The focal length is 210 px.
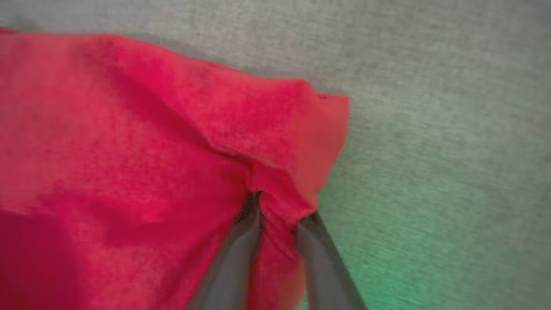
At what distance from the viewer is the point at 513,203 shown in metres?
0.078

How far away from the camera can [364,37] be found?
0.080 m

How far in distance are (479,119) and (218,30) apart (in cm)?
10.7

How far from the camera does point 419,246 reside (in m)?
0.085

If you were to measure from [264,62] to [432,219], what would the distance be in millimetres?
92

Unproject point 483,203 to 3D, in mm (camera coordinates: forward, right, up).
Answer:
(80, 81, -19)

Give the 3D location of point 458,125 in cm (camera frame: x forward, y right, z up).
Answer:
(7.9, 6.9, 1.1)

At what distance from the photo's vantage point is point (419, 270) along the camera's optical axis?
0.282 feet

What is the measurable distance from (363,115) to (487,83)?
0.047 meters

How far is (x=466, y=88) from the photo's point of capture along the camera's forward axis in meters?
0.077

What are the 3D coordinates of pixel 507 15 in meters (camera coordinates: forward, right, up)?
(0.074, 0.087, 0.053)

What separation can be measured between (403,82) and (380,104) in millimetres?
12

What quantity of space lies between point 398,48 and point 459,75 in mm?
25

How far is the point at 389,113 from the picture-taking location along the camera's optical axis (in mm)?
81

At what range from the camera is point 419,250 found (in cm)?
8.5

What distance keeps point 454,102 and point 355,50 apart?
0.138ft

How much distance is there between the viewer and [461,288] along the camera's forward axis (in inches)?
3.32

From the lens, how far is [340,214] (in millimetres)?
88
